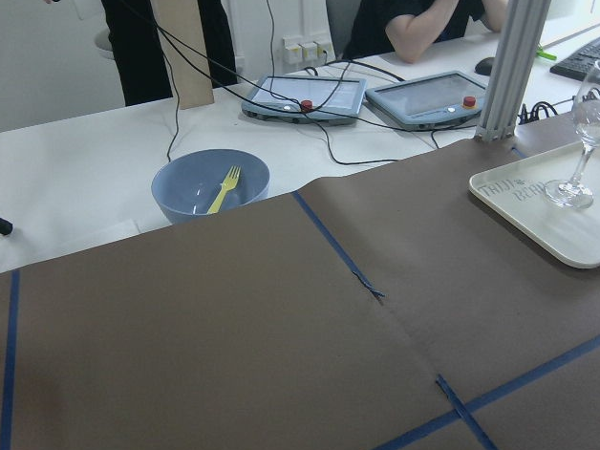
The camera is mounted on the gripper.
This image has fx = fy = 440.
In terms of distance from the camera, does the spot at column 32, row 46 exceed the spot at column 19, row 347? Yes
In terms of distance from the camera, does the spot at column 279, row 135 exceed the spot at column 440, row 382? Yes
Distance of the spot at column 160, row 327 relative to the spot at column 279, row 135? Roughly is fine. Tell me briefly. The distance is about 63cm.
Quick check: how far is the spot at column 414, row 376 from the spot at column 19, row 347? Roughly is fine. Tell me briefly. Around 43cm, point to point.
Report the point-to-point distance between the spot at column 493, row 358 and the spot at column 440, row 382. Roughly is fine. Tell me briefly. About 7cm, straight-line.
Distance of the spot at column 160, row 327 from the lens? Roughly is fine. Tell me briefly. Somewhere near 50cm.
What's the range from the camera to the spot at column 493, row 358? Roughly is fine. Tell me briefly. Maybe 46cm.
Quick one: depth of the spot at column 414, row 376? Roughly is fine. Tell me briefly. The spot at column 414, row 376 sits about 45cm away.
